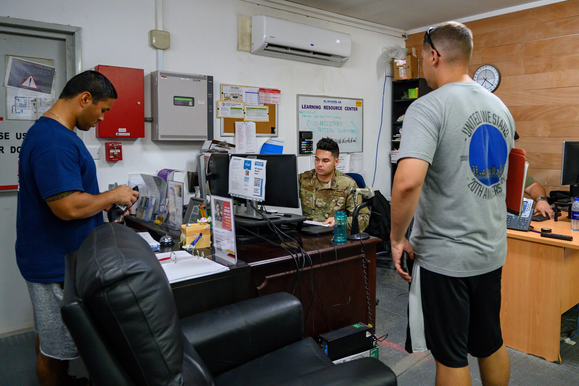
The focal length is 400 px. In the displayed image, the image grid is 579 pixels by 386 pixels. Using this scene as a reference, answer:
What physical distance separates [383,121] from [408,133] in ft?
12.1

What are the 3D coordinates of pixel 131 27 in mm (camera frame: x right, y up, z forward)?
(-1195, 1253, 3021)

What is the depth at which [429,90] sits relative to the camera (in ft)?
15.6

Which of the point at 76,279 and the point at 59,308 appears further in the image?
the point at 59,308

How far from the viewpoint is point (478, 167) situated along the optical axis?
1339 mm

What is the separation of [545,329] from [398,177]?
1736 mm

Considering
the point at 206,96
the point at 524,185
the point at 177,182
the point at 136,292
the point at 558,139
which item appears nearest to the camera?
the point at 136,292

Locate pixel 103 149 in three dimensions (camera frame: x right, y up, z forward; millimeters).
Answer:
(-1378, 322, 2969)

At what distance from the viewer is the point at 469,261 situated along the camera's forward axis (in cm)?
134

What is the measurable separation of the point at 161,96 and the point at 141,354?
2.54 metres

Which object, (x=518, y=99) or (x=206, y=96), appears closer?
(x=206, y=96)

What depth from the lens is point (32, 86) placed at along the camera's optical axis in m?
2.75

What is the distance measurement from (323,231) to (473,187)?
1.12m

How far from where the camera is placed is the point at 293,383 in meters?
1.15

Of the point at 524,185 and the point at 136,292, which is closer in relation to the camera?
the point at 136,292

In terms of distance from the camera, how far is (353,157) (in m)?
4.59

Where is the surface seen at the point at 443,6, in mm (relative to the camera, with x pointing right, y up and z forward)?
(1553, 1888, 4047)

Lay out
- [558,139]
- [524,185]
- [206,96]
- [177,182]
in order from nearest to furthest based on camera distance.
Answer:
1. [524,185]
2. [177,182]
3. [206,96]
4. [558,139]

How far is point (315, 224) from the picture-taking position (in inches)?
98.4

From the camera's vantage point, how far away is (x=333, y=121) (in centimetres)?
436

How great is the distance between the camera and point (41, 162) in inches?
60.9

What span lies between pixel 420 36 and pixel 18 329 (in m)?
4.88

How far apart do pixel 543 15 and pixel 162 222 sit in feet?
13.2
